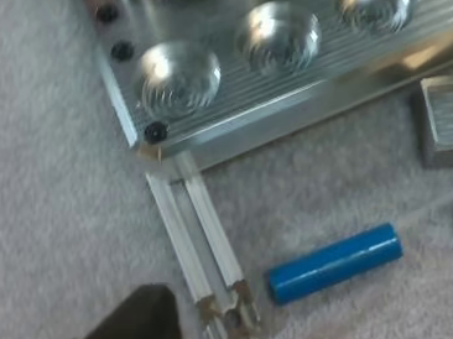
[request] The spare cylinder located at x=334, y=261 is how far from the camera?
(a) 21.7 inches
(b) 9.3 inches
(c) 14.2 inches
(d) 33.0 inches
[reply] (c)
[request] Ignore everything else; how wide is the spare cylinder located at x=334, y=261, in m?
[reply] 0.017 metres.
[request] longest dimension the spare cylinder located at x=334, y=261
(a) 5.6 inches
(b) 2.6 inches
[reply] (b)
